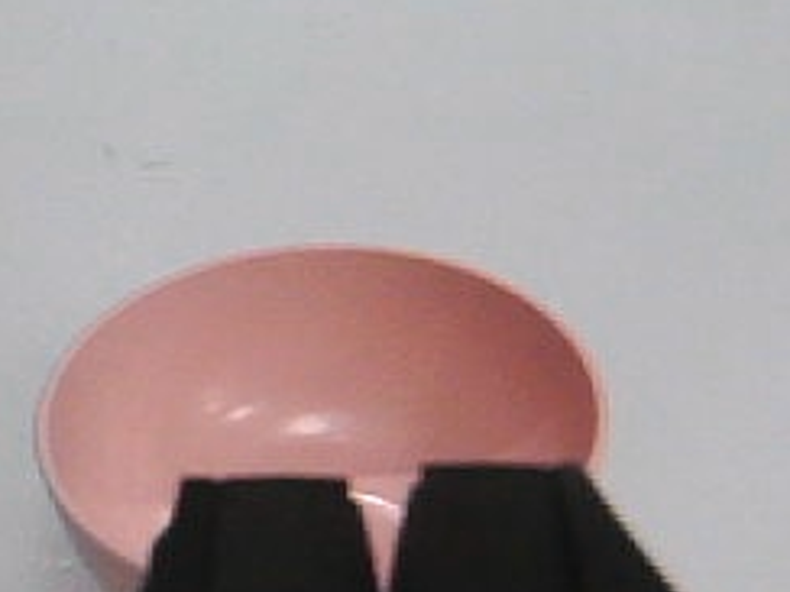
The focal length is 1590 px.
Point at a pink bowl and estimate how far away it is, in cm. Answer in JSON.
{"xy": [351, 363], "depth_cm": 43.4}
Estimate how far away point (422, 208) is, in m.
0.567
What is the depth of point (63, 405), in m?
0.380
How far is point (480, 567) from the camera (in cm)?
10.2
